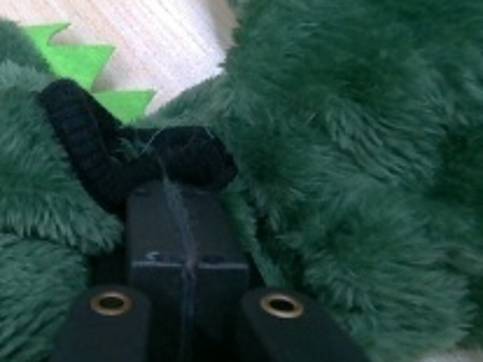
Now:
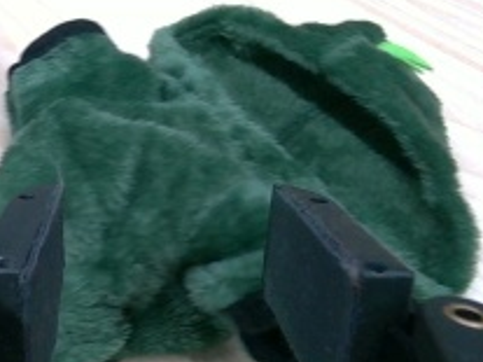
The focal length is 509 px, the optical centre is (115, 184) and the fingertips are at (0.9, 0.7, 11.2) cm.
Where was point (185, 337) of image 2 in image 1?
out of view
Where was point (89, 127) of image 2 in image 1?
out of view
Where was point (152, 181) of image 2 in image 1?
out of view
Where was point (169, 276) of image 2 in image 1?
out of view
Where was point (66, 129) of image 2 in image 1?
out of view
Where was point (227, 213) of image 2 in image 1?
out of view
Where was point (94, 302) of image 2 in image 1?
[434, 260]
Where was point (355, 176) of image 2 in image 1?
out of view
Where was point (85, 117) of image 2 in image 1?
out of view
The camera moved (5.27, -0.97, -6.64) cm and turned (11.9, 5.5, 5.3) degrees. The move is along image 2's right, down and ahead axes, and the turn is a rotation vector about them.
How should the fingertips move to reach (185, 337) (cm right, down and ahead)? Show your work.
In image 1: out of view, so can't triangulate
Depth ≈ 16.0 cm
Right of the camera = (x - centre x) · depth / focal length = (185 - 115) · 16.0 / 509 = 2.2 cm
Down from the camera = (y - centre y) · depth / focal length = (337 - 184) · 16.0 / 509 = 4.8 cm
From the fingertips = (right, down, depth) - fingertips = (2.2, 4.8, 16.0) - (0.9, 0.7, 11.2) = (1.3, 4.1, 4.8) cm
Between the fingers? no
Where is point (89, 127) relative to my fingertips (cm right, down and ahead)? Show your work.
In image 1: out of view, so can't triangulate
Depth ≈ 16.9 cm
Right of the camera = (x - centre x) · depth / focal length = (89 - 115) · 16.9 / 509 = -0.9 cm
Down from the camera = (y - centre y) · depth / focal length = (127 - 184) · 16.9 / 509 = -1.9 cm
From the fingertips = (right, down, depth) - fingertips = (-0.9, -1.9, 16.9) - (0.9, 0.7, 11.2) = (-1.8, -2.6, 5.7) cm
Between the fingers? no
